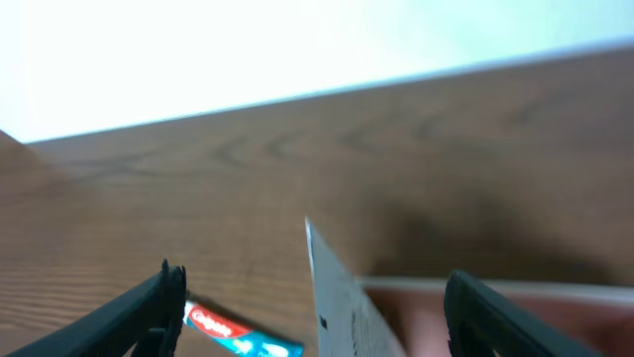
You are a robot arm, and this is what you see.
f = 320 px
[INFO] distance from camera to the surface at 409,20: 39 cm
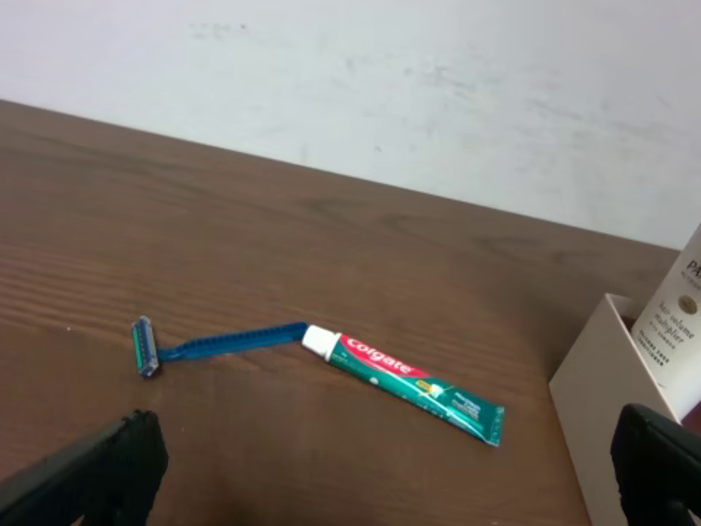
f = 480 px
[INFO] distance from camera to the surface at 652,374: 25 cm
